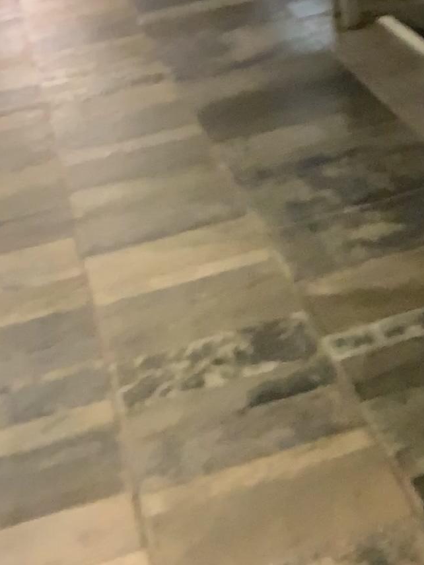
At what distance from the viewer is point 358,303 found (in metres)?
2.36

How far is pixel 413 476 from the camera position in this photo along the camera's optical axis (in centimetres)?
187

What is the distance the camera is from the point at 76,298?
2566 millimetres

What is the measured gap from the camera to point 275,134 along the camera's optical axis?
3193 millimetres

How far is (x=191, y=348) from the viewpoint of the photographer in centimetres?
232

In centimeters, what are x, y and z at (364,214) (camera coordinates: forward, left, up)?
(269, -40, 18)

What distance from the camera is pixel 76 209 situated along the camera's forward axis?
297cm

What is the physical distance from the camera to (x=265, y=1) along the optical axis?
4288 mm

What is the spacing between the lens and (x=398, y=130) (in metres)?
3.09

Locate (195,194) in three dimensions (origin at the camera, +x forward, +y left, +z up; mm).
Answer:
(2933, 45, 249)

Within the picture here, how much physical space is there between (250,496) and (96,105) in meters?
2.04

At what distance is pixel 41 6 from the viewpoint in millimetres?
4689

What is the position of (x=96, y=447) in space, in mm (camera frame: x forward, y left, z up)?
(2090, 223, -321)
